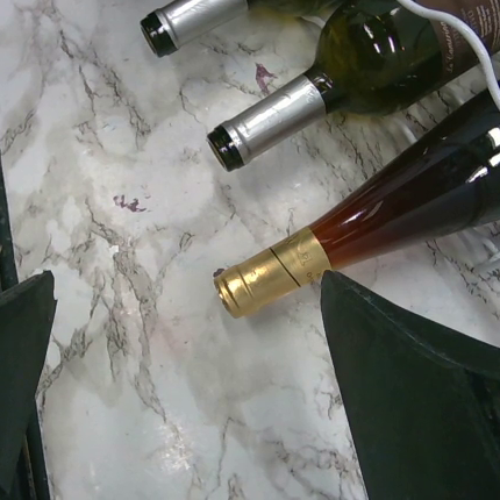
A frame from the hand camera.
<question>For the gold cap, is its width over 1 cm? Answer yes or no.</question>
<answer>yes</answer>
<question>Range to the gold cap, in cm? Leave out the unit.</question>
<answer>25.0</answer>
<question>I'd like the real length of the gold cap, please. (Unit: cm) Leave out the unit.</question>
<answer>6.2</answer>
